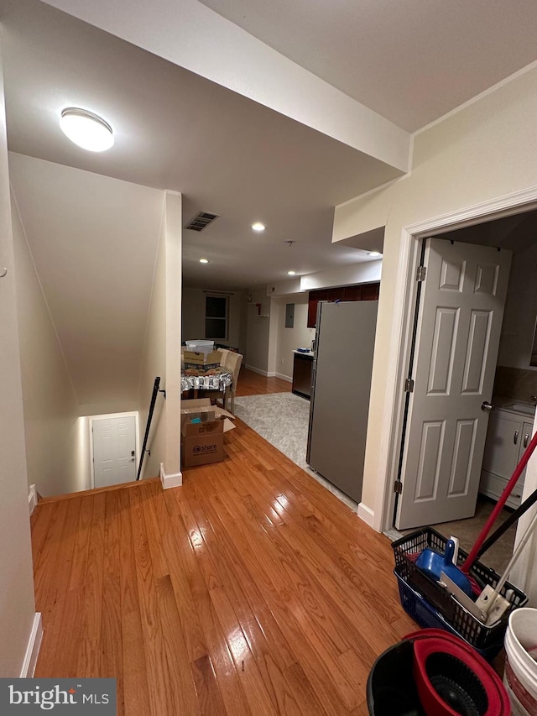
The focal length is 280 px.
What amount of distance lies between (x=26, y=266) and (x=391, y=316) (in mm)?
2750

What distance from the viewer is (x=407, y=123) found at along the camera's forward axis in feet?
5.33

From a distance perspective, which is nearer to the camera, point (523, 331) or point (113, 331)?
point (523, 331)

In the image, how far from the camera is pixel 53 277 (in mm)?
2461

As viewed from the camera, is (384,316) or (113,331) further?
(113,331)

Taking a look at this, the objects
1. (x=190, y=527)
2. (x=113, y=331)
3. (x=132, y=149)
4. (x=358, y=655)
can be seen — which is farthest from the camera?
(x=113, y=331)

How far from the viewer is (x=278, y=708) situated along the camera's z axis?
1.03 m

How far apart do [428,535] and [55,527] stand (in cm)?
239

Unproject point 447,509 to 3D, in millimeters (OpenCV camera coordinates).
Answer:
(1336, 1127, 2092)

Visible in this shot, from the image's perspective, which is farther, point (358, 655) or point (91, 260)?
point (91, 260)

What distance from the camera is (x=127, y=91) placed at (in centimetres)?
120

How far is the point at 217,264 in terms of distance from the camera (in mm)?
4797

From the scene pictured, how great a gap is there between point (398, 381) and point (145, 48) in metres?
2.00

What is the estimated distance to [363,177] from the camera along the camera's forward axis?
1814 mm

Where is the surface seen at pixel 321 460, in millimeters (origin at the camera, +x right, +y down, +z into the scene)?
(503, 966, 2646)

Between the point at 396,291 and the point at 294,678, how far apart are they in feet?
6.49

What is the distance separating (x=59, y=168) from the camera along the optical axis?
1.82 m

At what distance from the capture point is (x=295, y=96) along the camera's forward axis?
1.30 meters

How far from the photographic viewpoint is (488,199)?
136 centimetres

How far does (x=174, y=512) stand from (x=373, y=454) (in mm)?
1533

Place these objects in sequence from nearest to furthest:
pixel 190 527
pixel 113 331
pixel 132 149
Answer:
pixel 132 149
pixel 190 527
pixel 113 331

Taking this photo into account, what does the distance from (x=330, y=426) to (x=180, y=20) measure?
256cm

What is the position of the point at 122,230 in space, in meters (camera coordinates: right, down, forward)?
(-1.20, -1.04, 2.29)
